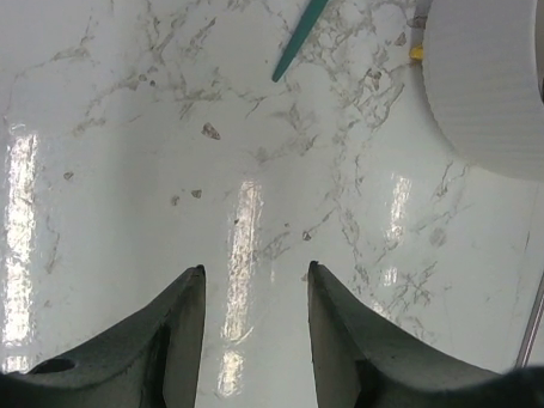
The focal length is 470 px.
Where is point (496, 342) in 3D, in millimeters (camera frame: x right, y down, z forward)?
(165, 102, 344)

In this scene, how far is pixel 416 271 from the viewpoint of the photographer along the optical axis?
1.017 feet

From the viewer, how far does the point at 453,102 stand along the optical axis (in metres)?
0.25

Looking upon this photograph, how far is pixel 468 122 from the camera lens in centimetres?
24.7

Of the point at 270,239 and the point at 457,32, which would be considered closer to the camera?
the point at 457,32

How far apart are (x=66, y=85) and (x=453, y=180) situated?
23.7 cm

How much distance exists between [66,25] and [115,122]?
0.05 m

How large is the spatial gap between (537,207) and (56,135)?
317 mm

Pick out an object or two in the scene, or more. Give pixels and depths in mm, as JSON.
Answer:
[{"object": "bare table", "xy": [50, 109], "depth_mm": 223}, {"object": "teal spoon", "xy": [318, 1], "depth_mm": 258}]

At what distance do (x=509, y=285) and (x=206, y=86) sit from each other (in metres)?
0.26

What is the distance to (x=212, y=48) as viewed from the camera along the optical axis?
24.5 centimetres

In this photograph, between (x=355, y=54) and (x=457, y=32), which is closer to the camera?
(x=457, y=32)

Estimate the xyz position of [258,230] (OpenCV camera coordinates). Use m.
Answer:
(-0.008, 0.015, 0.268)

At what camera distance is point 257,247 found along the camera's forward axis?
269 mm

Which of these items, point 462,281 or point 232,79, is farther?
point 462,281

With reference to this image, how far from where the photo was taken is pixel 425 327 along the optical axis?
1.048ft

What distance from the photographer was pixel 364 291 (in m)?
0.30

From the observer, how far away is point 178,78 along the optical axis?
24.1cm
